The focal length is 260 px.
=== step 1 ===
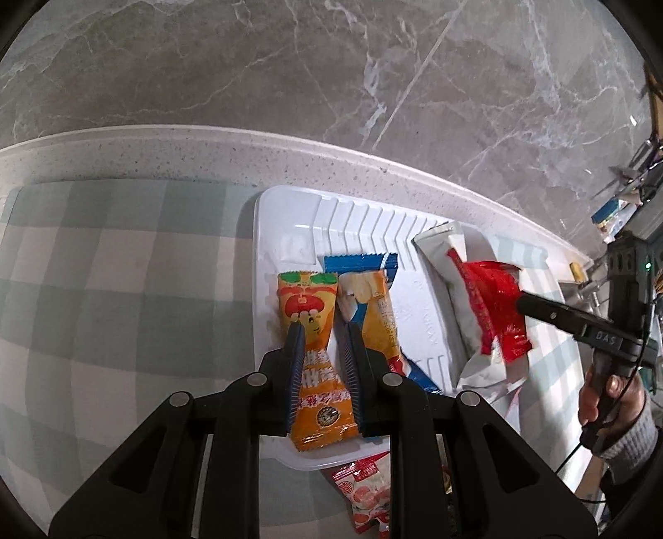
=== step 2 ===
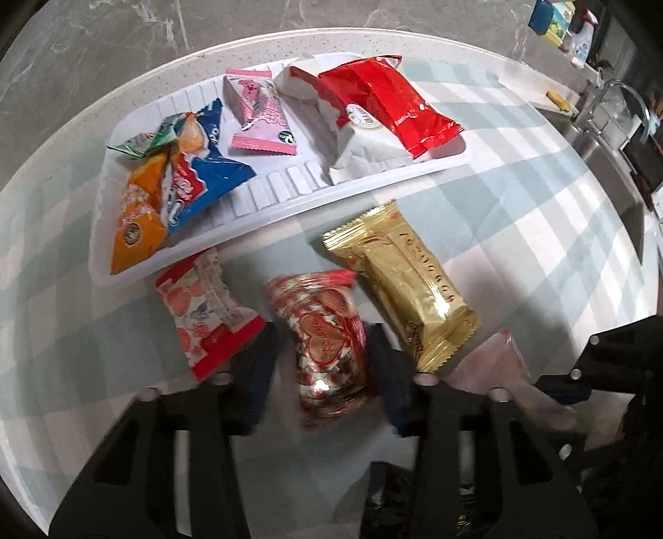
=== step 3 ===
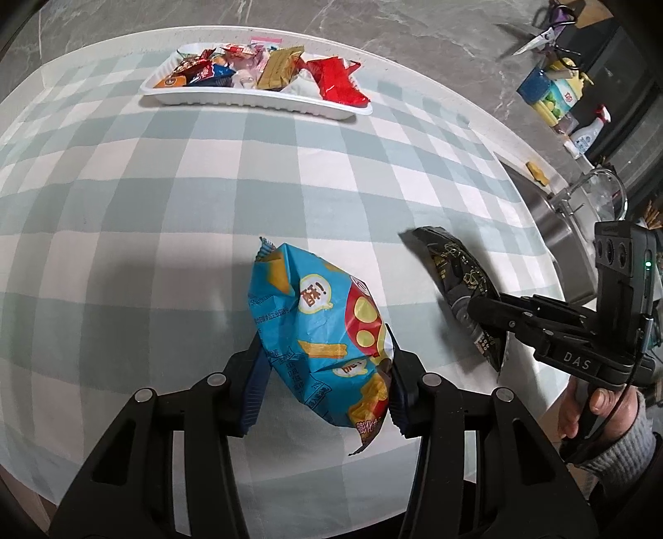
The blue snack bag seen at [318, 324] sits 0.086 m from the camera.
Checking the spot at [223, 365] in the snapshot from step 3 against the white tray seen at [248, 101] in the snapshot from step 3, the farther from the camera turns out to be the white tray seen at [248, 101] in the snapshot from step 3.
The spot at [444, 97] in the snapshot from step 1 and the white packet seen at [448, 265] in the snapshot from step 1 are 0.178 m apart.
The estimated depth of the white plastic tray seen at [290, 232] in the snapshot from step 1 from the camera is 0.237 m.
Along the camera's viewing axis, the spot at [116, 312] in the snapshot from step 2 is 0.129 m out.
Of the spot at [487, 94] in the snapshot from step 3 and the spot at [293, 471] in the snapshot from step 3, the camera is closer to the spot at [293, 471] in the snapshot from step 3.
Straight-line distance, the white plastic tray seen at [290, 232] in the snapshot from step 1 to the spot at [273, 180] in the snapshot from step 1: 0.054 m.
